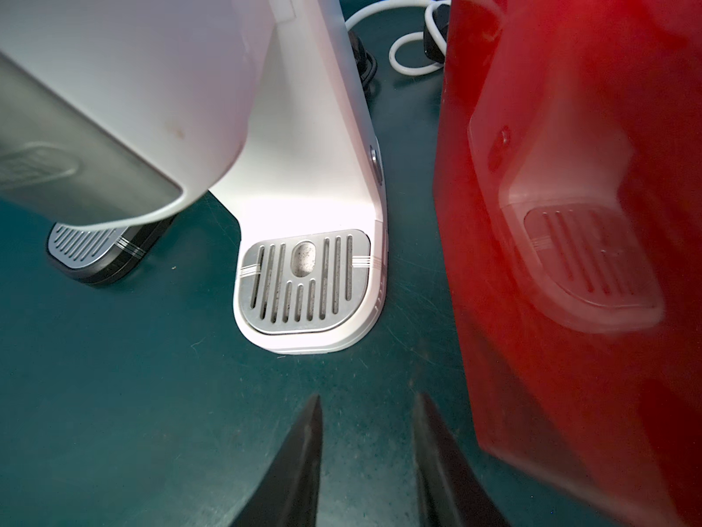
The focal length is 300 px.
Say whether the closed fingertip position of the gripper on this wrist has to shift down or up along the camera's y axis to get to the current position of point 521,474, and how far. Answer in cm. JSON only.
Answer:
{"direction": "down", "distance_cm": 5.9}

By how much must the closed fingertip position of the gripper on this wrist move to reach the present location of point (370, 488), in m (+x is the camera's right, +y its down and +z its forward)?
(0.009, 0.074, 0.080)

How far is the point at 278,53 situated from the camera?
0.446 feet

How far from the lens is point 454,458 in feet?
0.238

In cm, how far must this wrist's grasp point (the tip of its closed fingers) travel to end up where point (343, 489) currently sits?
11.3

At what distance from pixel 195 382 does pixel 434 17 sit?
38.0cm

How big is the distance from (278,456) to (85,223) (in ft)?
0.255

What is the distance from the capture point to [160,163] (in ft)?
0.235

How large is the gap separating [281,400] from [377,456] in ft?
0.241

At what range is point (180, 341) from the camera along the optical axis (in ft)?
0.817

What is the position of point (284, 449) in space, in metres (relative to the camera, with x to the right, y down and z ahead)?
(-0.017, 0.046, 0.080)

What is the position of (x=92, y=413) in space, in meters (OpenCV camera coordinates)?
(-0.204, 0.110, 0.241)

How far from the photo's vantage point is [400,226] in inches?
9.64

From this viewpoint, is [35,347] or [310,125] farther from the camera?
[35,347]

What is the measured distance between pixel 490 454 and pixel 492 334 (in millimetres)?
64

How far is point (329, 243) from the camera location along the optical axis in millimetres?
229

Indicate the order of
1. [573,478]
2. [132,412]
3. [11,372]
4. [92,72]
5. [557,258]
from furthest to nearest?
[11,372] → [132,412] → [557,258] → [573,478] → [92,72]

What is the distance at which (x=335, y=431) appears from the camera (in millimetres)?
193

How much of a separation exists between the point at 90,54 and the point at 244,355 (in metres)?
0.201

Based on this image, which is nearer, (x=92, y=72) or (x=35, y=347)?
(x=92, y=72)

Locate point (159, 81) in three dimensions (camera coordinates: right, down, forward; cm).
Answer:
(-4.6, -4.1, 7.1)

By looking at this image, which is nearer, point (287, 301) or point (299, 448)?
point (299, 448)

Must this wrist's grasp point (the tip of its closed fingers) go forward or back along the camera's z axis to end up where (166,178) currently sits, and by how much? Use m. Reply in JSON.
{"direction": "back", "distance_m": 0.023}

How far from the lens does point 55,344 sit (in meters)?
0.278

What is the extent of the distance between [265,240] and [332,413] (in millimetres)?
132

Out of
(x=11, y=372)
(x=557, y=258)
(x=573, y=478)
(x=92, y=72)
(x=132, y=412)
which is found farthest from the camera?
(x=11, y=372)

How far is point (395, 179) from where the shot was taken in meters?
0.266
